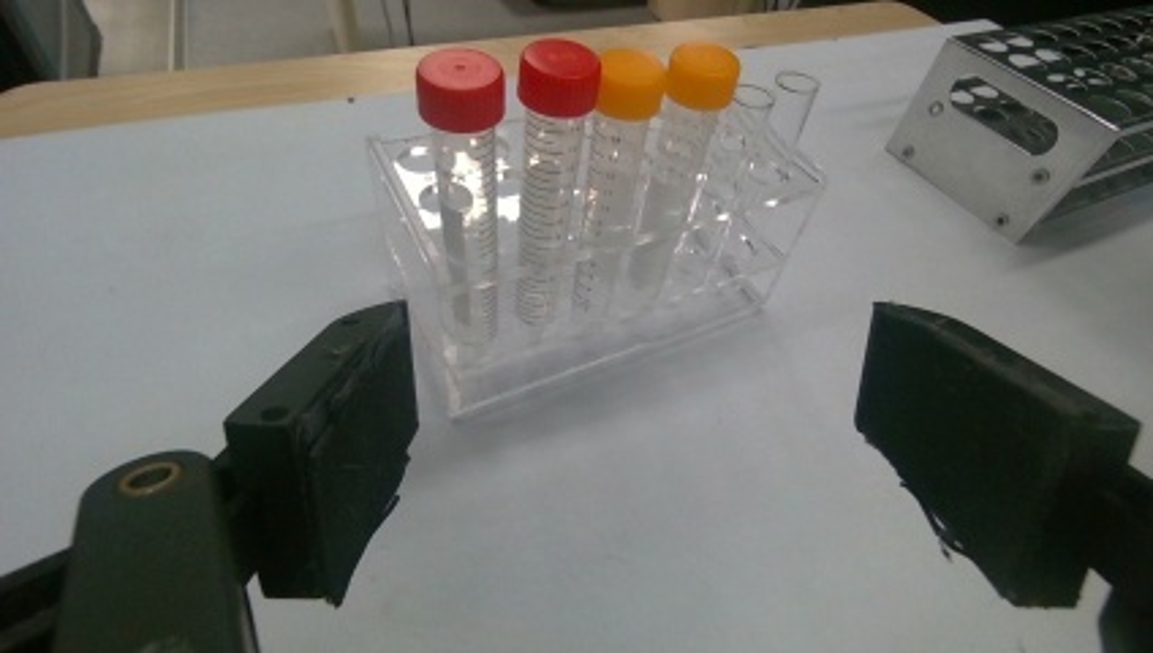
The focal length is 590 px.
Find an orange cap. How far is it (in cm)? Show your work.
Position in the image: (702, 61)
Opposite edges: (702, 44), (702, 110)
Span in pixels = 110 − 44 = 66 px
Actual span ≈ 2.0 cm
Depth = focal length × actual span / span in pixels = 590 × 2.0 / 66 = 17.9 cm
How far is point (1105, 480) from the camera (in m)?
0.064
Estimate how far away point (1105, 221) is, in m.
0.360
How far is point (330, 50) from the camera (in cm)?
184.8
